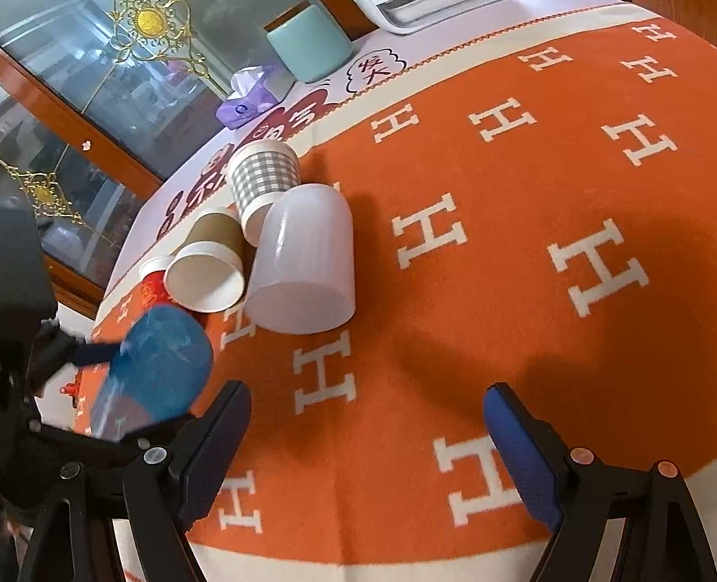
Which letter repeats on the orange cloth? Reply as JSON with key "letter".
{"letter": "H"}
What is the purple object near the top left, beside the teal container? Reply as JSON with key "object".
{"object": "tissue pack"}
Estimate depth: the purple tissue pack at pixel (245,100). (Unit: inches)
20.6 inches
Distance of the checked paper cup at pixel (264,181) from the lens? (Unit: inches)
10.2 inches
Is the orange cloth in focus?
Yes, mostly sharp
